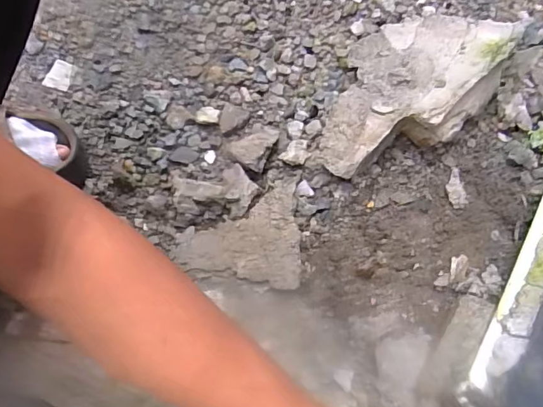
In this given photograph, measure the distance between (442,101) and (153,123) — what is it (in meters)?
0.36

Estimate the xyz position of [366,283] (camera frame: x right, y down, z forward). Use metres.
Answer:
(0.111, 0.094, 0.539)

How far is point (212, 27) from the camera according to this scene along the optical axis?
0.67 meters

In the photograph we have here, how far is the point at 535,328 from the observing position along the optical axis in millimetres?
444

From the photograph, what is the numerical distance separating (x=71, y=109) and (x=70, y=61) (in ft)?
0.25

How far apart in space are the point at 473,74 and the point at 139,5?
0.46 meters

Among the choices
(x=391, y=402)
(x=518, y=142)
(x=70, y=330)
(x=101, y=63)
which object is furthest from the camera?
(x=101, y=63)

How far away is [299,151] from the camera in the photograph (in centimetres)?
58.0

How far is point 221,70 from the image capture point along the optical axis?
0.64 meters

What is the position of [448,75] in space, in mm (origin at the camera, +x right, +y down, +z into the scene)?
(213, -154, 563)

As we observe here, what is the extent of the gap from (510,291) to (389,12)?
0.41 m

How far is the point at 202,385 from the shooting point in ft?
0.94

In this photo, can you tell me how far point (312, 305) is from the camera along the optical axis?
0.53 meters

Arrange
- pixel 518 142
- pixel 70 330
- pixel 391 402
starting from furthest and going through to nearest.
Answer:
pixel 518 142 > pixel 391 402 > pixel 70 330

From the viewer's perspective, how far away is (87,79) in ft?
2.09

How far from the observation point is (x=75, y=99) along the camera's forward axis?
2.056ft

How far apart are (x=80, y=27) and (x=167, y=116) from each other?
19.2 cm

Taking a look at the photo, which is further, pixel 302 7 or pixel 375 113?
pixel 302 7

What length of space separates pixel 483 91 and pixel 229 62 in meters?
0.33

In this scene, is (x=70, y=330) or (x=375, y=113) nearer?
(x=70, y=330)

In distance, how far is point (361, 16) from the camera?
669 millimetres

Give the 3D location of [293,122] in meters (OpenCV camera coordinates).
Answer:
(0.028, -0.103, 0.600)
